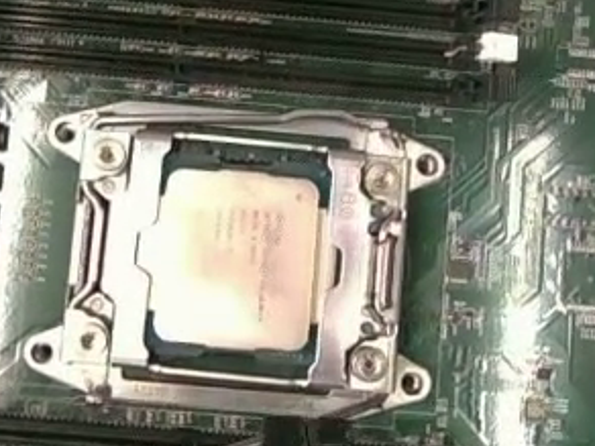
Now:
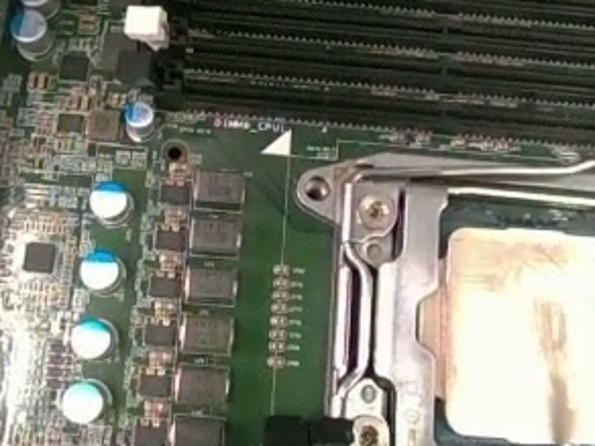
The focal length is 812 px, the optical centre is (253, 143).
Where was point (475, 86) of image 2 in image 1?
[213, 40]
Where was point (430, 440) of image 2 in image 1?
[141, 344]
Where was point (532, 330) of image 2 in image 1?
[235, 257]
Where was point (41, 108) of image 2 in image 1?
out of view
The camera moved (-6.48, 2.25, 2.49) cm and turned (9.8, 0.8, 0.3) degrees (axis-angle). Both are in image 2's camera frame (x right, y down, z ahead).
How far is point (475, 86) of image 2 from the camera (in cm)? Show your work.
In image 1: (213, 40)
Lens distortion: small
Corrected for the turn = (213, 40) rotated by (-9.8, -0.8, -0.3) degrees = (202, 180)
Parallax in x = 202 - 475 = -273 px
Pixels from centre = 202 - 253 = -51 px
Depth = (focal length * move right - pixels from centre * move ahead) / parallax = (812 * (-6.48) - (-51) * 2.49) / (-273) = (-5261.76 - (-126.99)) / (-273) = -5134.77 / (-273) = 18.8 cm
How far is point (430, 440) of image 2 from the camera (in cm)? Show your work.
In image 1: (141, 344)
Lens distortion: small
Corrected for the turn = (141, 344) rotated by (-9.8, -0.8, -0.3) degrees = (124, 501)
Parallax in x = 124 - 430 = -306 px
Pixels from centre = 124 - 253 = -129 px
Depth = (focal length * move right - pixels from centre * move ahead) / parallax = (812 * (-6.48) - (-129) * 2.49) / (-306) = (-5261.76 - (-321.21)) / (-306) = -4940.55 / (-306) = 16.1 cm
